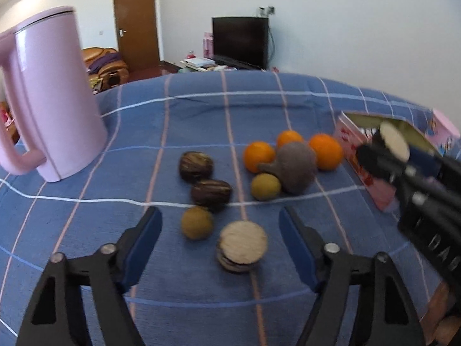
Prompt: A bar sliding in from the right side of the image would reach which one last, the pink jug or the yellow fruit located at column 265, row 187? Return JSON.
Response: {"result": "the pink jug"}

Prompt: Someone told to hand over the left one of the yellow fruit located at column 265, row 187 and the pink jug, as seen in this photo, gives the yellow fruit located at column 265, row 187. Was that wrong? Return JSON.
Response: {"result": "yes"}

